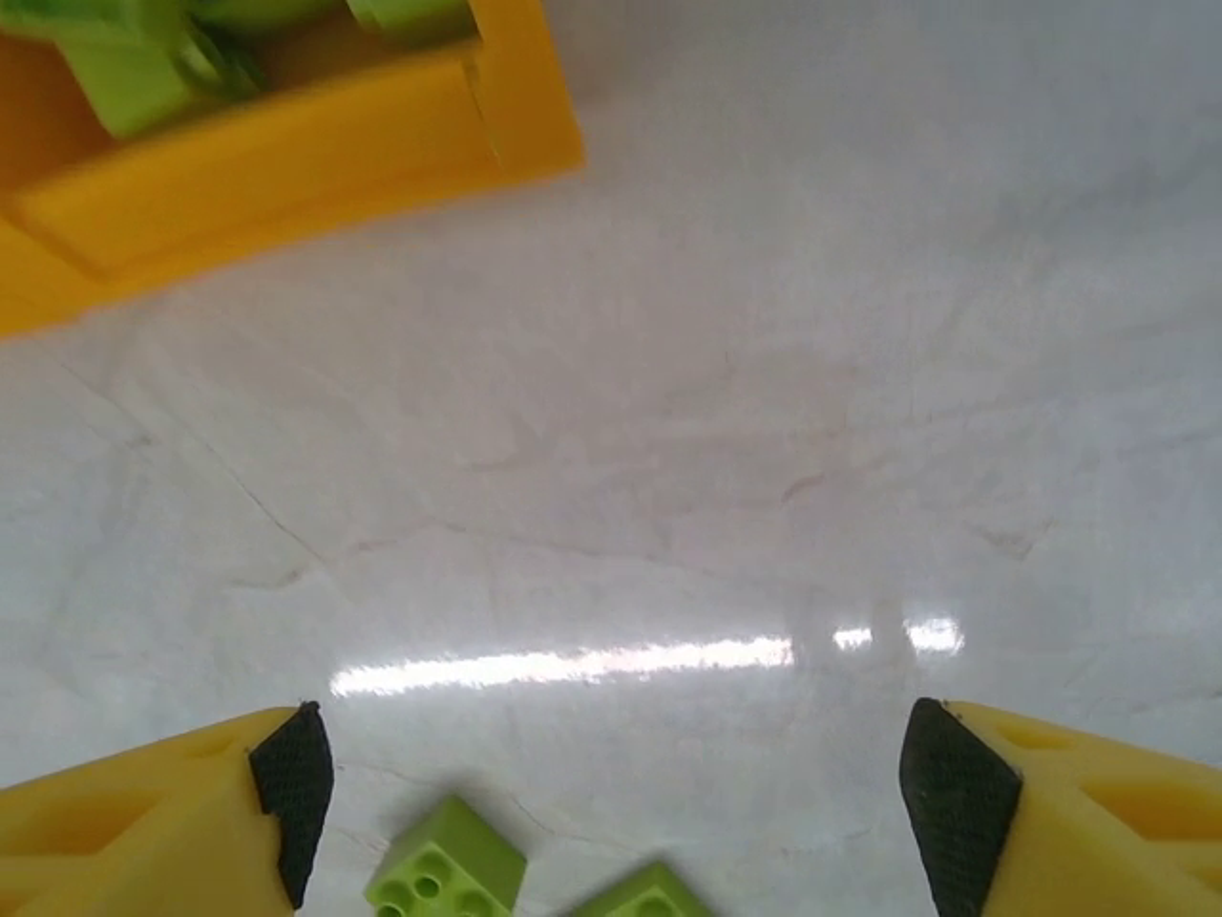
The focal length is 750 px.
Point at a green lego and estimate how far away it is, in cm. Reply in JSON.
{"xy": [445, 870], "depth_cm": 20.4}
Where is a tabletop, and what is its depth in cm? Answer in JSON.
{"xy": [764, 383], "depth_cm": 17.6}
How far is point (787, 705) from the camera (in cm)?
19.8
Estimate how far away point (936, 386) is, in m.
0.171
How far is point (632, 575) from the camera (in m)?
0.194
